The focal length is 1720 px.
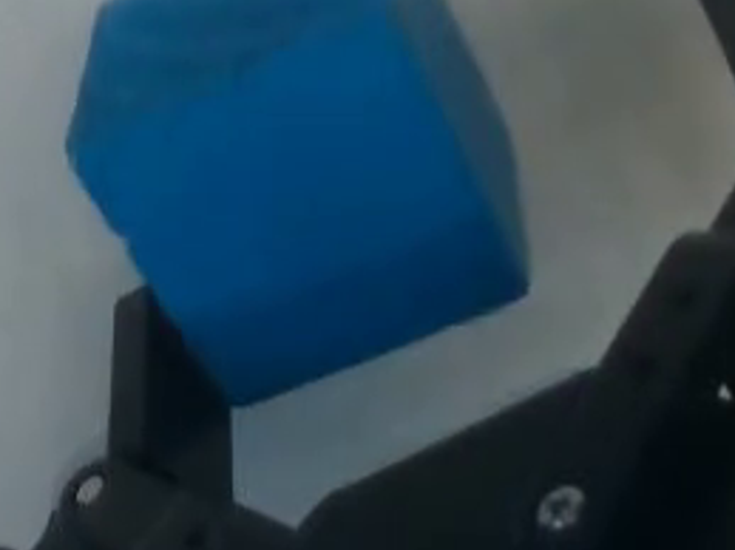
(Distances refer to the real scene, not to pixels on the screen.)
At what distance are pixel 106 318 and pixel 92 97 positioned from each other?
82mm

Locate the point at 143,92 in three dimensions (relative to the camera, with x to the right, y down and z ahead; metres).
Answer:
(-0.029, -0.024, 0.224)

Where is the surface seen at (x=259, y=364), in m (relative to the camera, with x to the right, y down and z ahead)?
(-0.015, 0.012, 0.241)

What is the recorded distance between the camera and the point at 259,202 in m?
0.226

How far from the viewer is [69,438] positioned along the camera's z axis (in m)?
0.318

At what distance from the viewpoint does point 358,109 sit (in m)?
0.218

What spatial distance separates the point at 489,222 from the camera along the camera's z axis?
0.229 metres

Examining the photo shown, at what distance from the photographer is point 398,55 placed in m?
0.213

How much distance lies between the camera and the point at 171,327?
0.240 meters

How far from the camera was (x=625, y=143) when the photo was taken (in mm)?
290

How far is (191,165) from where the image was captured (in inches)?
8.77

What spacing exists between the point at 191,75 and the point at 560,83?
0.082 metres

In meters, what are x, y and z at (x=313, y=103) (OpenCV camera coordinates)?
(-0.007, -0.021, 0.217)

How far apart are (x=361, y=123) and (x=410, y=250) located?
2.1cm

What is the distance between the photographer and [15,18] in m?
0.274
